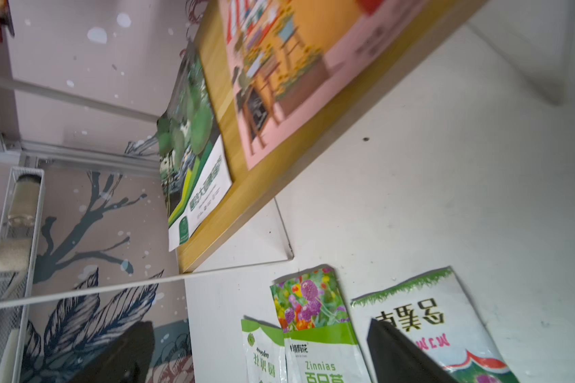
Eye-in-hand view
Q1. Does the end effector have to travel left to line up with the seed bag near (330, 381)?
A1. No

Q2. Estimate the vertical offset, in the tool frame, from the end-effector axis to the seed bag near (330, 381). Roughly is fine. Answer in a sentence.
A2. In the end effector's frame, the seed bag near (330, 381)'s up/down displacement from the approach line is 206 mm down.

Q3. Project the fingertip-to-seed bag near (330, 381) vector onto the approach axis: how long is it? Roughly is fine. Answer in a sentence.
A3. To be level with the seed bag near (330, 381), the gripper must still advance 89 mm.

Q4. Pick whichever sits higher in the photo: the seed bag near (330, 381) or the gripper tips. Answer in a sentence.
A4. The gripper tips are higher in the photo.

